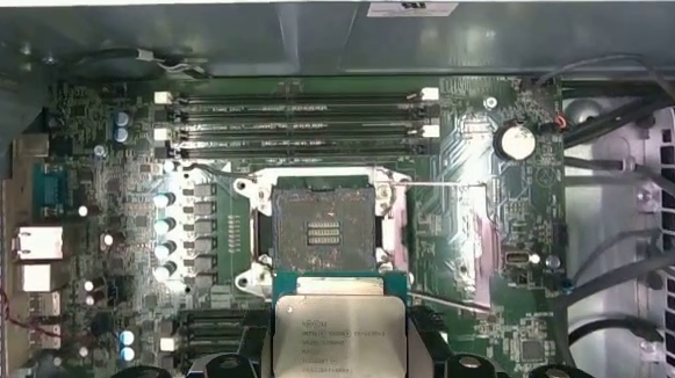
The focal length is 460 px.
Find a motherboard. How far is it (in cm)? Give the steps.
Position in the image: (186, 191)
Edge pixels: (20, 237), (563, 222)
Apparent size = sqrt((563 - 20)^2 + (237 - 222)^2) = 543 px
True size: about 30.3 cm
Depth = focal length * true size / apparent size = 460 * 30.3 / 543 = 25.7 cm
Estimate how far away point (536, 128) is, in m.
0.272
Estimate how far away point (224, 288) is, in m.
0.267
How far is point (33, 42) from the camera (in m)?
0.192
